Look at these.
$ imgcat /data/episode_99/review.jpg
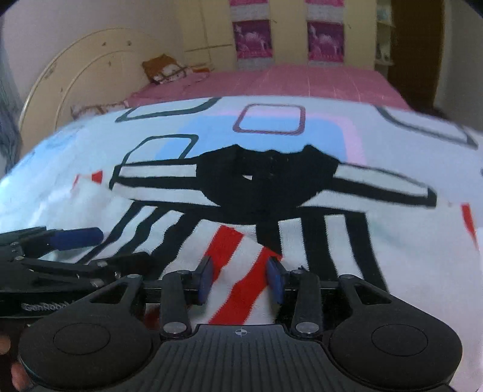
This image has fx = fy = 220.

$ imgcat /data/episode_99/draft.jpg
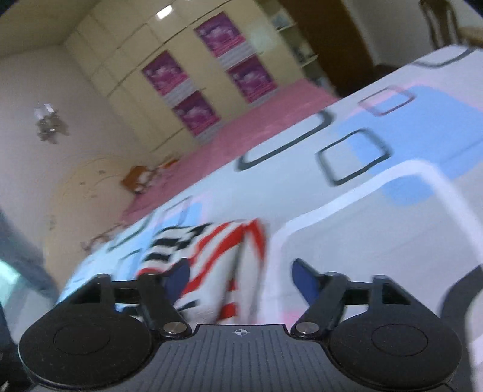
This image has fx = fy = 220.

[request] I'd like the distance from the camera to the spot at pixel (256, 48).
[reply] roughly 1976mm
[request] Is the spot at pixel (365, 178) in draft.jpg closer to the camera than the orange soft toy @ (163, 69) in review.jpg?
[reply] yes
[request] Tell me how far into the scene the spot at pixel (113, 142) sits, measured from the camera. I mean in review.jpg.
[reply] roughly 357mm
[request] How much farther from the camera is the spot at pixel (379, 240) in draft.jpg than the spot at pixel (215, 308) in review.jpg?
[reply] 78mm
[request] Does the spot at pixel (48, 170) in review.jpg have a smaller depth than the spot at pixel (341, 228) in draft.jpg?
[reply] no
